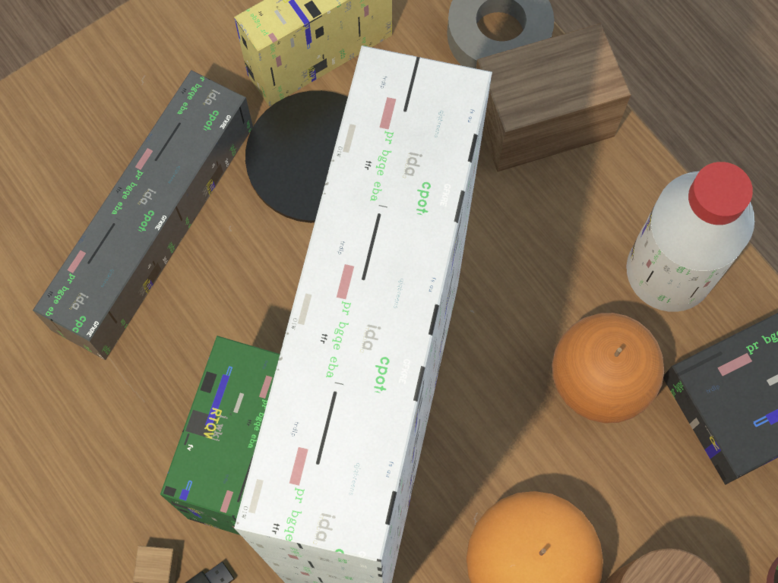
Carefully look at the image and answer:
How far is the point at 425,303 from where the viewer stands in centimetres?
47.0

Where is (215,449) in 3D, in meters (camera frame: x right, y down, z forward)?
(-0.088, 0.080, 0.638)

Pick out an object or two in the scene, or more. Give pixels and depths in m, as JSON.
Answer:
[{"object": "box", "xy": [306, 39], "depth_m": 0.753}]

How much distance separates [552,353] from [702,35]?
1.110 meters

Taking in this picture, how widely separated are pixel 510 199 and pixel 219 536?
0.882 ft

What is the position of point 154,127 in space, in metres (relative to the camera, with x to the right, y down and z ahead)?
(-0.139, -0.097, 0.748)

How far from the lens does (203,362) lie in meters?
0.748

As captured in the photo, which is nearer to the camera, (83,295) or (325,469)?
(325,469)

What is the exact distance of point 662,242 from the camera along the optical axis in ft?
2.236

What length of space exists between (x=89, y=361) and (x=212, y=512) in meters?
0.157

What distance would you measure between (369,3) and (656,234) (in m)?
0.226

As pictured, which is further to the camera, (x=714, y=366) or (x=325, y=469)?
(x=714, y=366)

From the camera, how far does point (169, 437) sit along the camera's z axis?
0.735 meters

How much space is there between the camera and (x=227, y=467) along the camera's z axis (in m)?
0.635

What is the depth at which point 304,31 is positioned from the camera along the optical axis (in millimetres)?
743

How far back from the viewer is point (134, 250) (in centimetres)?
72.4

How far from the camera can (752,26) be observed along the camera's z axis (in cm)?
173.8
